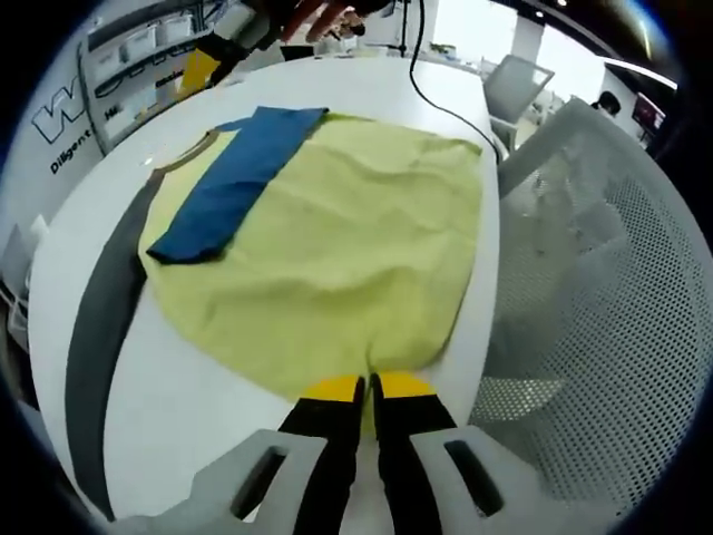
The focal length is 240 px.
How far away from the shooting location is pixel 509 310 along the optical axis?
151 mm

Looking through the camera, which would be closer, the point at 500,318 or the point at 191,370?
the point at 191,370

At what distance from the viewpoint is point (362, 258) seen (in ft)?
0.54

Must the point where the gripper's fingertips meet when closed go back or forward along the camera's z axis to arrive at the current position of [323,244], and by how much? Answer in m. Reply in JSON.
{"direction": "forward", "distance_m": 0.047}

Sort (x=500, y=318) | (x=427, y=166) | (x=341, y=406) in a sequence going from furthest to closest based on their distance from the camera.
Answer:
(x=427, y=166), (x=500, y=318), (x=341, y=406)

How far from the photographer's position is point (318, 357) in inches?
4.97

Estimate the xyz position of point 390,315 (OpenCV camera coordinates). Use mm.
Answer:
(18, 29, 141)

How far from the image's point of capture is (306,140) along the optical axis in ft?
0.88

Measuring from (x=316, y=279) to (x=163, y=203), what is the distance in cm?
22.3

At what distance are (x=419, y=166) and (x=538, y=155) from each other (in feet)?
0.55

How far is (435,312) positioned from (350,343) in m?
0.06

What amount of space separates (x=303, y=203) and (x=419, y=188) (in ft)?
0.36

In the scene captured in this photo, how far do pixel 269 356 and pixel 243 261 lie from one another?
75 mm

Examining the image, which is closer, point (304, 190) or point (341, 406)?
point (341, 406)

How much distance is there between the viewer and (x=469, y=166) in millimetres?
246

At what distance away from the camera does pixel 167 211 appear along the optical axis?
189 millimetres

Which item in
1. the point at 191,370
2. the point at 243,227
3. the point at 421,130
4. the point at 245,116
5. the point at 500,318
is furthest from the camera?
the point at 245,116

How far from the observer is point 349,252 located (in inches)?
6.61

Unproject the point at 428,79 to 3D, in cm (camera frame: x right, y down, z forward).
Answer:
(24.4, -68.3, 63.6)

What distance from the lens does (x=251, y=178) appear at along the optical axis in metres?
0.21

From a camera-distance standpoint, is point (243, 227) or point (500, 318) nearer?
point (500, 318)

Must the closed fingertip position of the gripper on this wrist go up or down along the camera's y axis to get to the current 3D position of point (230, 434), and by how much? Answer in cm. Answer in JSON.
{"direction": "down", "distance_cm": 4.5}

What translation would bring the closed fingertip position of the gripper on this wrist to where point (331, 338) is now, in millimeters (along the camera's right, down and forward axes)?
(-15, -9, 9)

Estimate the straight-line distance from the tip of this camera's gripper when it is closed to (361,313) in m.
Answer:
0.03

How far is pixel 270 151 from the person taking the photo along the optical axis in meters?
0.25

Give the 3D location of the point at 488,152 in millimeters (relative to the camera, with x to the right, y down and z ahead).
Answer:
(191, -173, 288)

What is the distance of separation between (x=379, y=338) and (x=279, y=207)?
0.14 m
